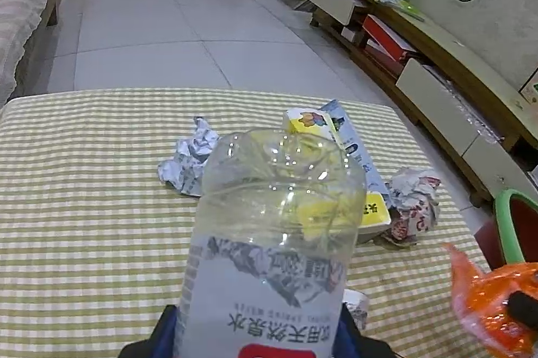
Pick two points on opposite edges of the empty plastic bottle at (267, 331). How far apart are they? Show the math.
True size ~ 4.8 cm
Endpoints: (177, 314), (333, 344)
Size in pixels = sqrt((333 - 177)**2 + (344 - 314)**2) = 159 px
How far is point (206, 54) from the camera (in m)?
1.303
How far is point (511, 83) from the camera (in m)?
1.125
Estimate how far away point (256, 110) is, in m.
0.381
